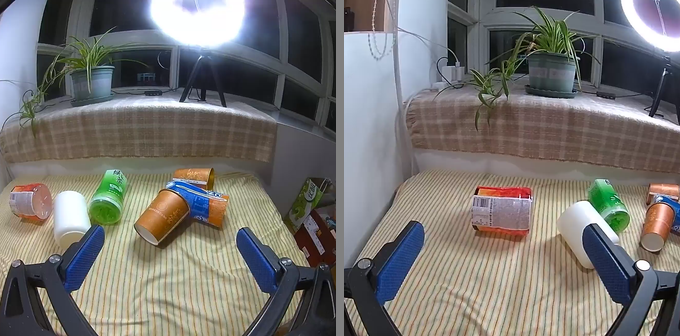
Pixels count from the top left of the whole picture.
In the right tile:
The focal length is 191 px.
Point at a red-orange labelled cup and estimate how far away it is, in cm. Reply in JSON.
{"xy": [502, 211], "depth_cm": 29.1}
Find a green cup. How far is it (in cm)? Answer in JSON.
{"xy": [609, 205], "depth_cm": 30.0}
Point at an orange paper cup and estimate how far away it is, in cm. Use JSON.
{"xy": [657, 225], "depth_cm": 25.1}
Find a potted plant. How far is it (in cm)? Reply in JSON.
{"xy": [552, 71], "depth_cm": 42.4}
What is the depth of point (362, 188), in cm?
33.9
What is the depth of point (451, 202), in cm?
40.1
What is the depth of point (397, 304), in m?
0.20
